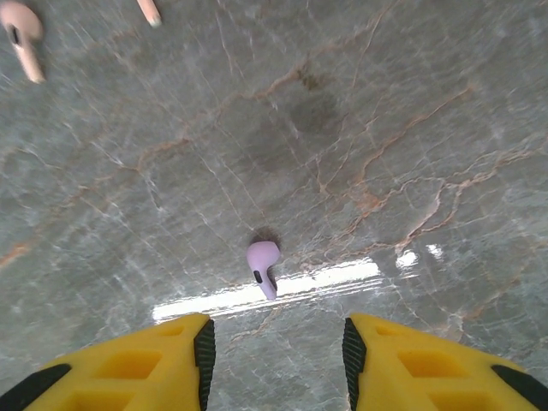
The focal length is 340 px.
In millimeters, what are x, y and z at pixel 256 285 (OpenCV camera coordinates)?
(-11, 44, 177)

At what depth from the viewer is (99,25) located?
0.154 meters

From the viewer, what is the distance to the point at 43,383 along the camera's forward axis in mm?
58

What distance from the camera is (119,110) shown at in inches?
6.37

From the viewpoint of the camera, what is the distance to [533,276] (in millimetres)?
164

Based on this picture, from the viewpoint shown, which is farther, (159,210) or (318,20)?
(159,210)

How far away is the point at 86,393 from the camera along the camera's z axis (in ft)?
0.189

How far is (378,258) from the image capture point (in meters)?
0.168

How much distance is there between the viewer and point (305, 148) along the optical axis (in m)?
0.159

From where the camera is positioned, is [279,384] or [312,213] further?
[279,384]

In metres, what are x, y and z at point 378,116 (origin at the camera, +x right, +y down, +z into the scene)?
(0.046, -0.040, 0.153)

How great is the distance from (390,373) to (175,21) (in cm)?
16.0

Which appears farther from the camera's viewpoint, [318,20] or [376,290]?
[376,290]

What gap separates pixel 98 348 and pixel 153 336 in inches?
0.44

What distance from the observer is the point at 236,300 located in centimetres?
18.0

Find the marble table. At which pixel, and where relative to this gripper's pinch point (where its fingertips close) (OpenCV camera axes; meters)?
(411, 128), offset (0.061, -0.069, 0.060)

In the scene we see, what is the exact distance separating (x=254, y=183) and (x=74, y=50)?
0.106 m

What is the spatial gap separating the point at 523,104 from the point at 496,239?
0.208 ft
